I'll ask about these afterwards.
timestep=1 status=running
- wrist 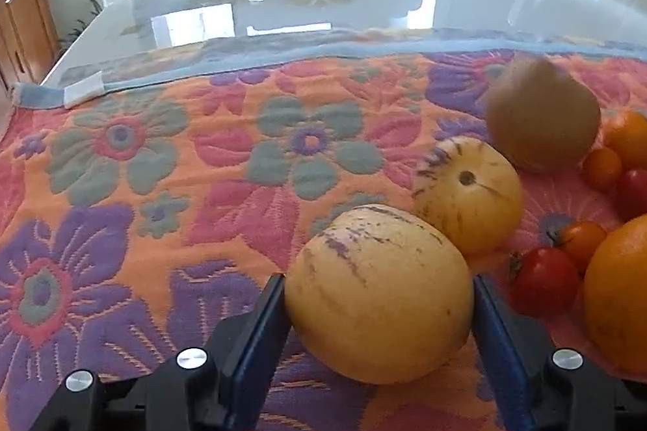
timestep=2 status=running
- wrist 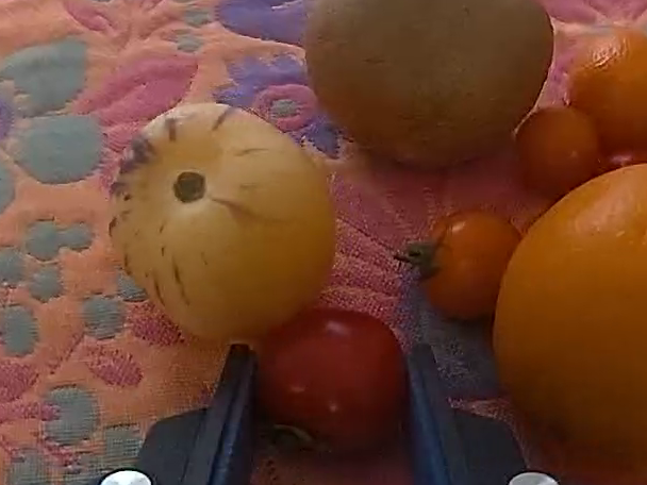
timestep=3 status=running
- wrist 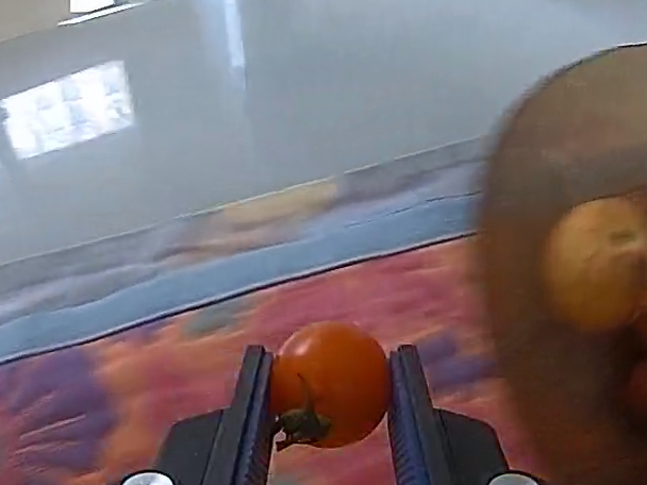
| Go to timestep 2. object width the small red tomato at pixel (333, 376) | 26 mm |
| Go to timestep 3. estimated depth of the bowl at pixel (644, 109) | 269 mm |
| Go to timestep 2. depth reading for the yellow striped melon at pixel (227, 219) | 108 mm |
